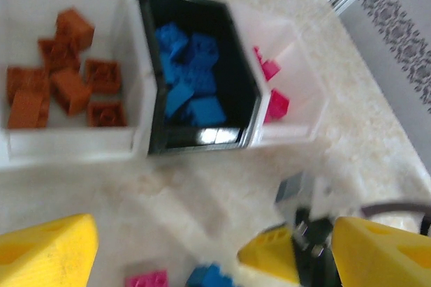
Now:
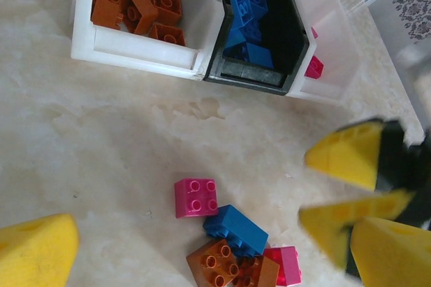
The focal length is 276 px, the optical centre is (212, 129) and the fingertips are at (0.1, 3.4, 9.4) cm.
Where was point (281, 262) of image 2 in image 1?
out of view
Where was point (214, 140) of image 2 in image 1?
[169, 214]
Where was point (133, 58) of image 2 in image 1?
[61, 153]
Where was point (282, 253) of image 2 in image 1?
out of view
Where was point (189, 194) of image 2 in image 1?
out of view
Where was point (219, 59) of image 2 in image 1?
[161, 132]
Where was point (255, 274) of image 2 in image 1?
out of view
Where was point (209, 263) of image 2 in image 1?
out of view
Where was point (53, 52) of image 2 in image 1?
out of view
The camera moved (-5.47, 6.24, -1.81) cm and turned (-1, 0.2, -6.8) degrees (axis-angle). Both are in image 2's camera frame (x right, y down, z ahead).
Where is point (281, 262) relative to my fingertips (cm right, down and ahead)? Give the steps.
In image 1: out of view, so can't triangulate
Depth by eye ≈ 24.1 cm
Right of the camera ≈ 6.1 cm
Down from the camera ≈ 11.8 cm
Offset = (right, down, depth) - fingertips = (6.1, 11.8, 24.1) - (0.1, 3.4, 9.4) = (6.0, 8.4, 14.7) cm
If I closed now, would that point be between the fingertips? no
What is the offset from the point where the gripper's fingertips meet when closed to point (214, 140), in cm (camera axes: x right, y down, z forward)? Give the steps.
In image 1: (169, 214)
Lens distortion: small
Corrected for the turn = (169, 214) rotated by (1, -0.2, 6.8) degrees = (159, 203)
Parallax in y = 203 - 140 = 63 px
Pixels from centre = 203 - 129 = 74 px
Depth = (focal length * move down - pixels from centre * move ahead) / parallax = (276 * 6.24 - 74 * (-1.81)) / 63 = (1722.24 - (-133.94)) / 63 = 1856.18 / 63 = 29.5 cm
Right of the camera = (x - centre x) * depth / focal length = (214 - 212) * 29.5 / 276 = 0.2 cm
Down from the camera = (y - centre y) * depth / focal length = (140 - 129) * 29.5 / 276 = 1.2 cm
Offset = (right, down, depth) - fingertips = (0.2, 1.2, 29.5) - (0.1, 3.4, 9.4) = (0.1, -2.2, 20.1) cm
If I closed now, would that point be between the fingertips? no
